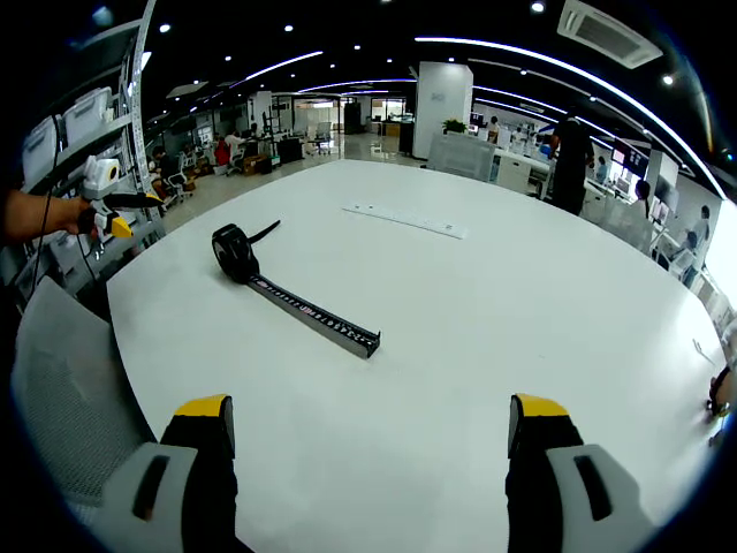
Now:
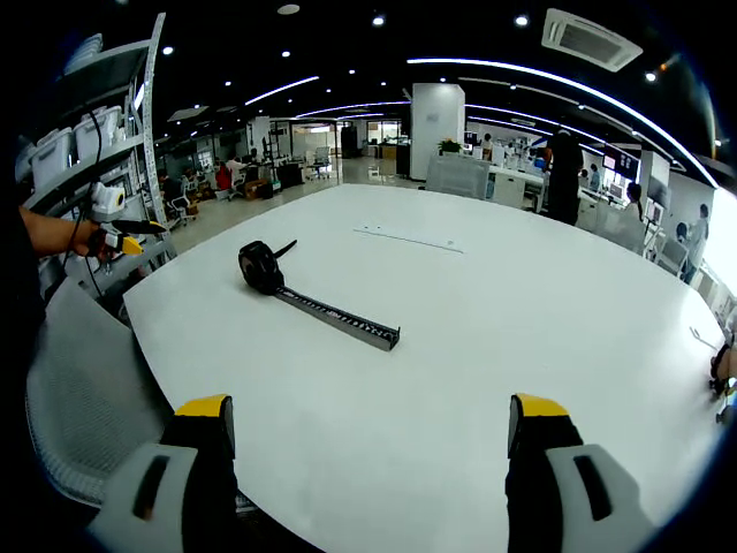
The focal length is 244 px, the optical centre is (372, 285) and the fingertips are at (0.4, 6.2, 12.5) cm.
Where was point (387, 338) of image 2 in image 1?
[364, 344]
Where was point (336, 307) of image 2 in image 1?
[310, 301]
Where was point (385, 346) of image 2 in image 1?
[362, 352]
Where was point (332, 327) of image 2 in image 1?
[304, 325]
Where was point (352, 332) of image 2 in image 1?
[327, 333]
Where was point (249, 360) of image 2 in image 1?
[214, 360]
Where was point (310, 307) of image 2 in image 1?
[283, 300]
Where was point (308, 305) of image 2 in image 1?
[281, 298]
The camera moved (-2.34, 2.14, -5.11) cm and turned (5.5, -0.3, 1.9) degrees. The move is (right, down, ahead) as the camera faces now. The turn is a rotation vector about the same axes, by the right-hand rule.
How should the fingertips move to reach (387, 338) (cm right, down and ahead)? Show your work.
In image 1: (364, 344)
Lens distortion: small
Without the rotation = (364, 344) rotated by (-5.5, 0.3, -1.9) degrees = (367, 370)
Disparity in y = 370 - 338 = 32 px
Pixels from centre = 370 - 285 = 85 px
Depth = (focal length × move down - pixels from centre × move ahead) / disparity = (244 × 2.14 - 85 × (-5.11)) / 32 = (522.16 - (-434.35)) / 32 = 956.51 / 32 = 29.9 cm
Right of the camera = (x - centre x) × depth / focal length = (387 - 372) × 29.9 / 244 = 1.8 cm
Down from the camera = (y - centre y) × depth / focal length = (338 - 285) × 29.9 / 244 = 6.5 cm
From the fingertips = (right, down, depth) - fingertips = (1.8, 6.5, 29.9) - (0.4, 6.2, 12.5) = (1.4, 0.3, 17.4) cm
Between the fingers? no
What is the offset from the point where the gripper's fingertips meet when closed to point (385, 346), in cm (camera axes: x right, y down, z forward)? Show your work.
In image 1: (362, 352)
Lens distortion: small
Without the rotation = (362, 352) rotated by (-5.5, 0.3, -1.9) degrees = (366, 378)
Disparity in y = 378 - 346 = 32 px
Pixels from centre = 378 - 285 = 93 px
Depth = (focal length × move down - pixels from centre × move ahead) / disparity = (244 × 2.14 - 93 × (-5.11)) / 32 = (522.16 - (-475.23)) / 32 = 997.39 / 32 = 31.2 cm
Right of the camera = (x - centre x) × depth / focal length = (385 - 372) × 31.2 / 244 = 1.7 cm
Down from the camera = (y - centre y) × depth / focal length = (346 - 285) × 31.2 / 244 = 7.8 cm
From the fingertips = (right, down, depth) - fingertips = (1.7, 7.8, 31.2) - (0.4, 6.2, 12.5) = (1.3, 1.6, 18.7) cm
Between the fingers? no
